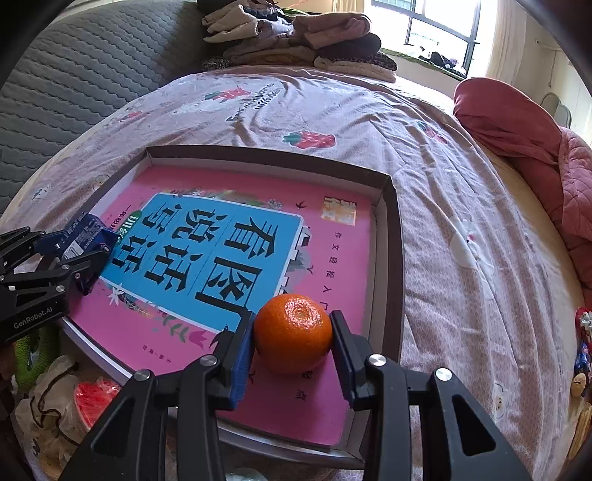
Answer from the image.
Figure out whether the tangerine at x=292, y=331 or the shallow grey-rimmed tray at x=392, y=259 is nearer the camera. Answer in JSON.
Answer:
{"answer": "tangerine"}
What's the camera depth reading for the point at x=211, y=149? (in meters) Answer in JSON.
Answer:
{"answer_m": 0.222}
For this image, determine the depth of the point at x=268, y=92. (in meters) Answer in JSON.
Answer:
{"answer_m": 0.408}
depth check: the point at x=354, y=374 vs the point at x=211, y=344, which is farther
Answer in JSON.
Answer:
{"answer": "point at x=211, y=344"}
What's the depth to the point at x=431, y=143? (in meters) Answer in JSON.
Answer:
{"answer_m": 0.310}
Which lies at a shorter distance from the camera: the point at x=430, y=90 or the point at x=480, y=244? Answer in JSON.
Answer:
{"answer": "point at x=480, y=244"}
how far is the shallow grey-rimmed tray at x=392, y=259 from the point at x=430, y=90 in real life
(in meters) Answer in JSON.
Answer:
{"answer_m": 1.468}
